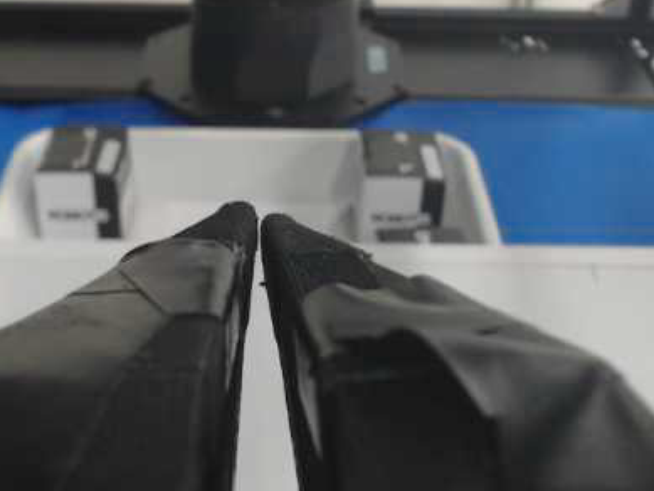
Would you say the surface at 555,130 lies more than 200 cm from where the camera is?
no
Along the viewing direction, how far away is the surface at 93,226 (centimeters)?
62.4 cm
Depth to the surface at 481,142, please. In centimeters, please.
75.0 cm
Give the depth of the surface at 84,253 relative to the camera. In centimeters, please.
50.7 cm
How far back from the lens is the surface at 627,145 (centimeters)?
75.5 cm
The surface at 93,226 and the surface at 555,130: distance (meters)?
0.342 m
